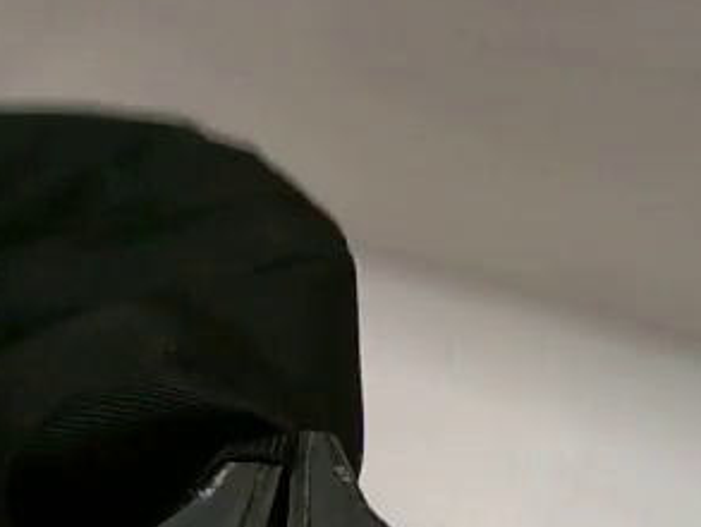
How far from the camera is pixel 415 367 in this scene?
757 millimetres

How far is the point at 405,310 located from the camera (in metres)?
0.800

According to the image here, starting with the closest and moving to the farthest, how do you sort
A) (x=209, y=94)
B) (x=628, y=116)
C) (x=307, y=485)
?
(x=307, y=485) < (x=628, y=116) < (x=209, y=94)

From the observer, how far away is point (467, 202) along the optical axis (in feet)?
2.261

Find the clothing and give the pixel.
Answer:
[46, 312]

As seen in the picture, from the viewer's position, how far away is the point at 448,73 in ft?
2.002

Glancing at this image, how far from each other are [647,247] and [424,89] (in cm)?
18.5

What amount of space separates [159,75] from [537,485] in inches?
16.62

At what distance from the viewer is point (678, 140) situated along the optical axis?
572 millimetres

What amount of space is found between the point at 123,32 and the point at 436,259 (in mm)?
297

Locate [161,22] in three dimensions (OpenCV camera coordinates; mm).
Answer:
(-138, -173, 695)

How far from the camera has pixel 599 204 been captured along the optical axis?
2.084ft

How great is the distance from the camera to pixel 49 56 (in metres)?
0.783

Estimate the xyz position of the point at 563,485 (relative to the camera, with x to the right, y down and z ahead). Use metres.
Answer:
(0.154, 0.160, 0.669)

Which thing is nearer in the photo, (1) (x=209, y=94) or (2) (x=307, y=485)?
(2) (x=307, y=485)

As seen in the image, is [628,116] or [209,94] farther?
[209,94]

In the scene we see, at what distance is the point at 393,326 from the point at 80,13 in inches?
13.74

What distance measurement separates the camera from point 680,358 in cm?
71.2
